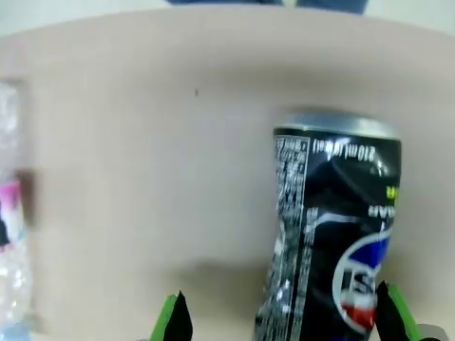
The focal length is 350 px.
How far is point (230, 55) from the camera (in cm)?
15.4
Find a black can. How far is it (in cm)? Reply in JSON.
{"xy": [339, 161], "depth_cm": 11.4}
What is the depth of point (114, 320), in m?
0.188
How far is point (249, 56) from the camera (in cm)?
15.4
